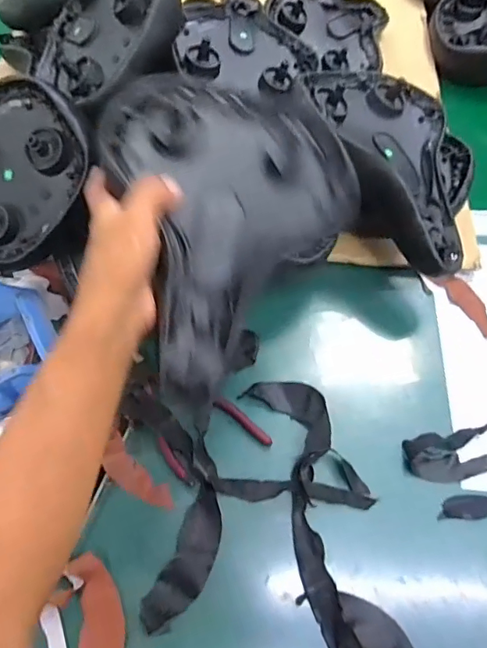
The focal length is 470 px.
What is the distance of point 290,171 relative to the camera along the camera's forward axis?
1.181ft

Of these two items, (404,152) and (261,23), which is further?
(261,23)

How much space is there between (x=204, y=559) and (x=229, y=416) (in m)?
0.132

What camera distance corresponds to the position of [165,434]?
1.447 ft

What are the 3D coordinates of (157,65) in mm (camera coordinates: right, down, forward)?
(-92, -273, 502)

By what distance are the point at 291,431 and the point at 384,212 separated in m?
0.248

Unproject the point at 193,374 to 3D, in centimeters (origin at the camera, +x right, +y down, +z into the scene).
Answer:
(-3.4, 3.5, 31.8)

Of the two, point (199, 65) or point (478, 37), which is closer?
point (199, 65)

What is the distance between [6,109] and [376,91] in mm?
390

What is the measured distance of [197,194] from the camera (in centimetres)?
34.9

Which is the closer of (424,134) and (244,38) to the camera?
(424,134)

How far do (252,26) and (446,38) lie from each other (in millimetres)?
344

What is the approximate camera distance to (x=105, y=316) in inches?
11.32

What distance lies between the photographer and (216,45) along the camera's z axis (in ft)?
1.860

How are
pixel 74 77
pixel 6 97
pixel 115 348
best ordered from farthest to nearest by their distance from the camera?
pixel 74 77 > pixel 6 97 > pixel 115 348

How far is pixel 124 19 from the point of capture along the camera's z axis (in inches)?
19.33

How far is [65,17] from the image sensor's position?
0.601 metres

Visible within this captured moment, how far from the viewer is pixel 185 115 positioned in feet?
1.173

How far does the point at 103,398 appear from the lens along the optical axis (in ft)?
0.974

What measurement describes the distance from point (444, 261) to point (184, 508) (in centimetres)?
34.9

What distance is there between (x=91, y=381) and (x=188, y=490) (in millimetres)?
187

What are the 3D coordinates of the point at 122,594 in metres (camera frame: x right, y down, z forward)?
(-0.102, 0.230, 0.386)

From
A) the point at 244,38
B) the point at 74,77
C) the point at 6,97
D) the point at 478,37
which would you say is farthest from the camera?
the point at 478,37
